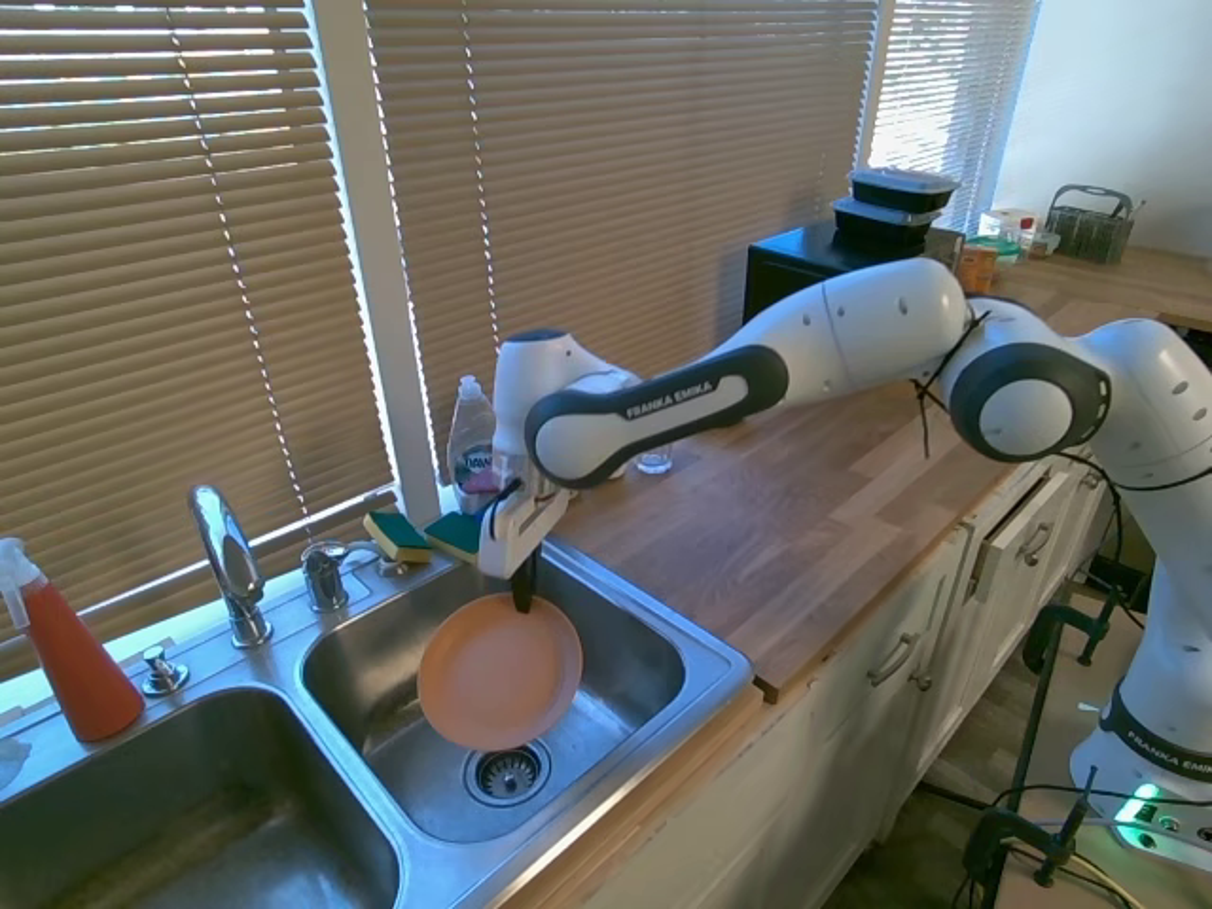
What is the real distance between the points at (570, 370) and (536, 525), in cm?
19.8
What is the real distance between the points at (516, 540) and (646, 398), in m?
0.242
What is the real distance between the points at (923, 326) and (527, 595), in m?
0.547
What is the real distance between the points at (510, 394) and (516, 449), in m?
0.063
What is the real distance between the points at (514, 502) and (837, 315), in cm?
39.3
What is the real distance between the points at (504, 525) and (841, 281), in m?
0.422
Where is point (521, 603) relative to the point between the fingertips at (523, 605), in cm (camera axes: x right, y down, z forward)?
-0.1, -0.4, -1.0
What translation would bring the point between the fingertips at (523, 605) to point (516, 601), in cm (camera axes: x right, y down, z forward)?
-0.9, -0.6, -0.9
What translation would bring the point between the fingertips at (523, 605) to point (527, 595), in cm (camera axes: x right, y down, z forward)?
0.7, -1.6, -2.0
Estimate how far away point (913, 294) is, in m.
0.677
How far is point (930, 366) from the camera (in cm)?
71.9
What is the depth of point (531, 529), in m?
0.888
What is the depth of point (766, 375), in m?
0.695
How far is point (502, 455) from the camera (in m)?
0.857
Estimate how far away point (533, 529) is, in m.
0.894
